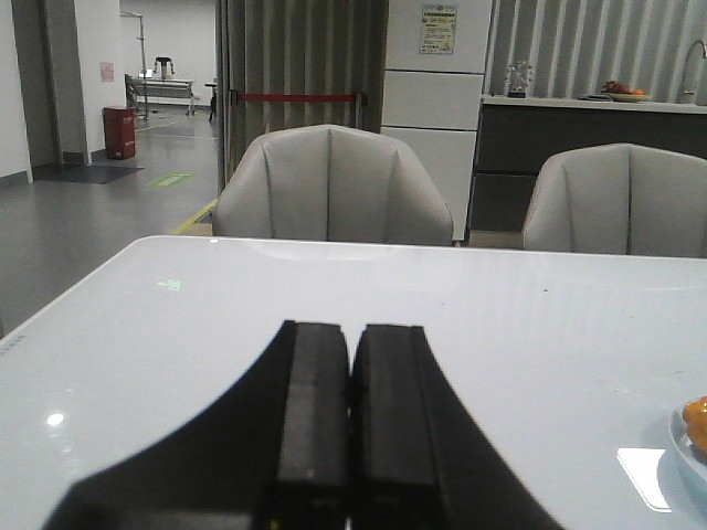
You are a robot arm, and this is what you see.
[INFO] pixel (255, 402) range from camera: 0.09 m
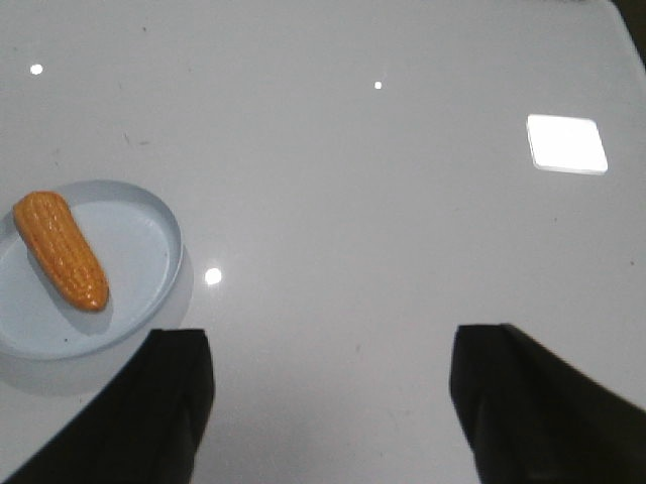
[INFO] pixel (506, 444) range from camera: 0.08 m
